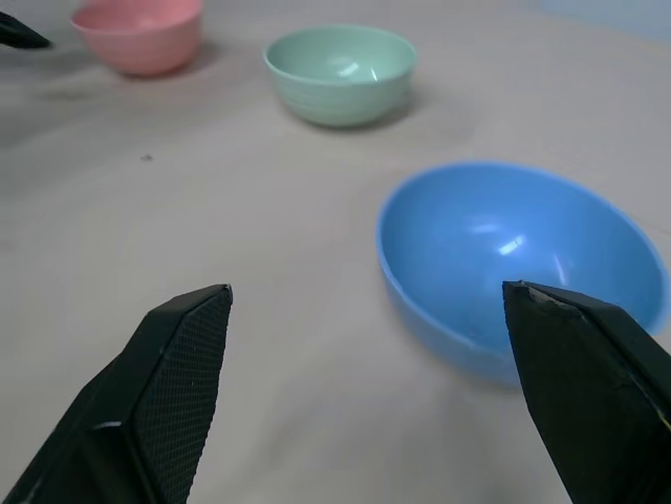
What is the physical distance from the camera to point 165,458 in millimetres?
64

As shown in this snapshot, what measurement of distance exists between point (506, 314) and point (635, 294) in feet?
0.424

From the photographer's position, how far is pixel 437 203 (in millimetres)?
236

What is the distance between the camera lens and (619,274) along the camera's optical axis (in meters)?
0.200

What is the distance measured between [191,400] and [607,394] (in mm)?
69

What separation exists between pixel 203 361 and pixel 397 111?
34.7cm

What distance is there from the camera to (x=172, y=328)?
0.234 ft

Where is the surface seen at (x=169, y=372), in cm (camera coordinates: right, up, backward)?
(-2.6, -1.9, -6.6)

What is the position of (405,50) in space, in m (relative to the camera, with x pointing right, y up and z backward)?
(0.067, 0.179, -0.364)

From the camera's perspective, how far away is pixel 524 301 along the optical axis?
0.297ft

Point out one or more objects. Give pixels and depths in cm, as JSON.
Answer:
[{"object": "blue bowl", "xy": [518, 263], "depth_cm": 24.0}]

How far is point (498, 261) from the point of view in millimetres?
241

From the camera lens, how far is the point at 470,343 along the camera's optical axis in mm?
146

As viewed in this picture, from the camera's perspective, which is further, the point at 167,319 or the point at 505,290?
the point at 505,290

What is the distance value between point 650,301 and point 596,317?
137 millimetres

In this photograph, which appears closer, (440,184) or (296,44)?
(440,184)

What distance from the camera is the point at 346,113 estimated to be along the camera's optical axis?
0.329 metres

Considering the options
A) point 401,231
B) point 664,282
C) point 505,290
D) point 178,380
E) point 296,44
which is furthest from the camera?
point 296,44
